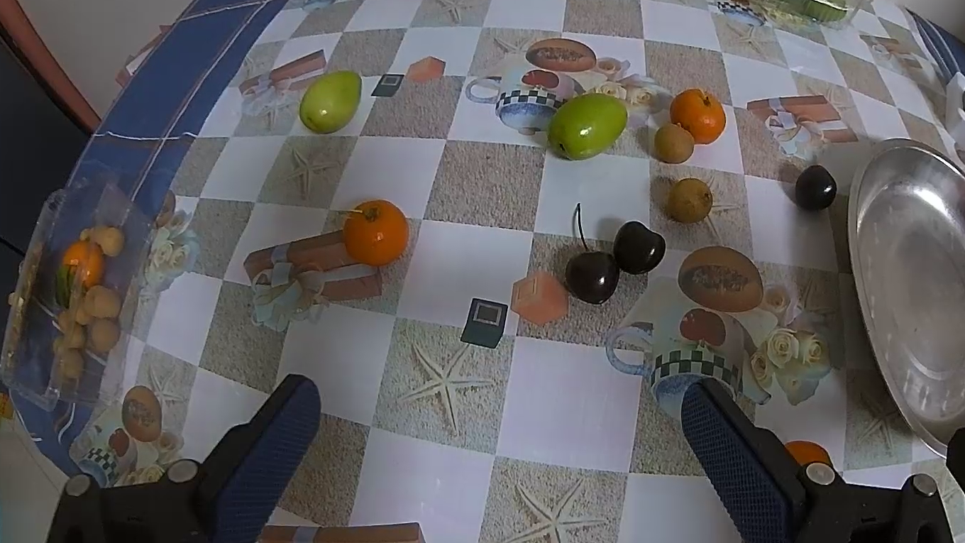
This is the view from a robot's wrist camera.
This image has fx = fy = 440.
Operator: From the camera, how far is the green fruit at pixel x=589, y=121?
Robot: 24.0cm.
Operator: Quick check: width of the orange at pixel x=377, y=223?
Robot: Maybe 3.6cm.
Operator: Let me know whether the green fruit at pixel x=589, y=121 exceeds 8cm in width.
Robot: no
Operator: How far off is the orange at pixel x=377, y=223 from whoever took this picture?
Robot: The orange at pixel x=377, y=223 sits about 22.6cm away.
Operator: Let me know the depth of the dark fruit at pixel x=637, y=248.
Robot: 21.5cm.
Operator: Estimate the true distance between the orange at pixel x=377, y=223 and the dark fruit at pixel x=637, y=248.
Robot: Around 13.7cm.
